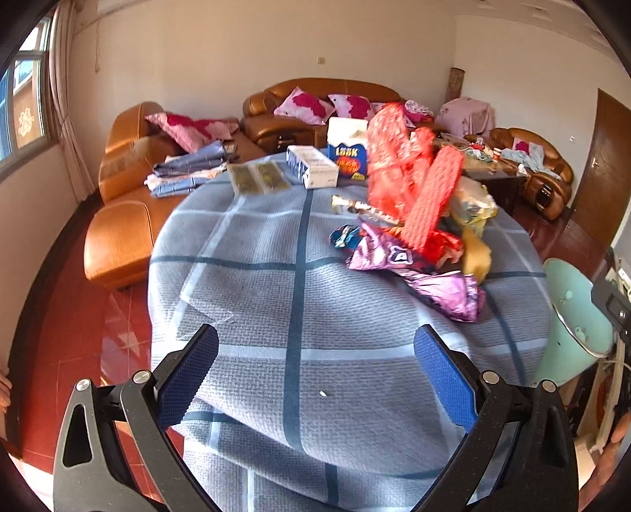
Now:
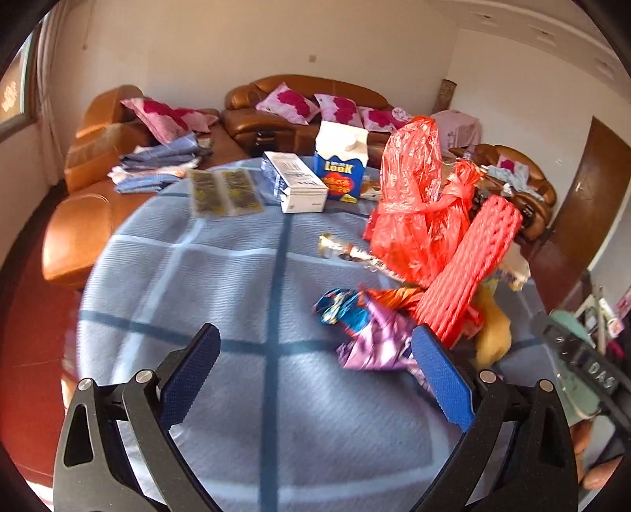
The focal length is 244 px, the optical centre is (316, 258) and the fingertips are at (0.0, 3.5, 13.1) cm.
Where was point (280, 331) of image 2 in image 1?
[306, 255]
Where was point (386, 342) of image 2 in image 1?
[377, 248]
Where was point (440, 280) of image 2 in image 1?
[414, 208]
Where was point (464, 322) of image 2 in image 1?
[445, 248]
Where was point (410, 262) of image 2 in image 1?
[395, 204]
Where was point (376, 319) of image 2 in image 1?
[368, 233]
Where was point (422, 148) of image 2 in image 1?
[392, 124]
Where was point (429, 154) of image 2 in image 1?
[398, 127]
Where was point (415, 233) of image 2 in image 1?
[394, 181]
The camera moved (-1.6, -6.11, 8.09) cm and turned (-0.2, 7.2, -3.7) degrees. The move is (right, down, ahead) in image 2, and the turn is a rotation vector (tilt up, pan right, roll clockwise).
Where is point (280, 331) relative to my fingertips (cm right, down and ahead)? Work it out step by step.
Same point in image 1: (306, 255)
Lens distortion: small
Without the rotation = (306, 255) rotated by (0.2, -7.2, 3.7) degrees = (275, 252)
Parallax in y = 252 - 331 = -79 px
Pixels from centre = 252 - 258 = -6 px
Depth = (focal length * move down - pixels from centre * move ahead) / parallax = (244 * (-6.11) - (-6) * 8.09) / (-79) = (-1490.84 - (-48.54)) / (-79) = -1442.3 / (-79) = 18.3 cm
Right of the camera ≈ -2.7 cm
Down from the camera ≈ 5.6 cm
Offset = (right, down, depth) - fingertips = (-2.7, 5.6, 18.3) - (0.0, 3.5, 13.1) = (-2.7, 2.1, 5.2) cm
Between the fingers? no
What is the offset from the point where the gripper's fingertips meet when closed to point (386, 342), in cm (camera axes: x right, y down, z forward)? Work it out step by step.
Same point in image 1: (377, 248)
Lens distortion: small
Without the rotation = (377, 248) rotated by (0.2, -7.2, 3.7) degrees = (346, 250)
Parallax in y = 250 - 342 = -92 px
Pixels from centre = 250 - 258 = -8 px
Depth = (focal length * move down - pixels from centre * move ahead) / parallax = (244 * (-6.11) - (-8) * 8.09) / (-92) = (-1490.84 - (-64.72)) / (-92) = -1426.12 / (-92) = 15.5 cm
Right of the camera ≈ 4.8 cm
Down from the camera ≈ 5.7 cm
Offset = (right, down, depth) - fingertips = (4.8, 5.7, 15.5) - (0.0, 3.5, 13.1) = (4.8, 2.2, 2.4) cm
Between the fingers? no
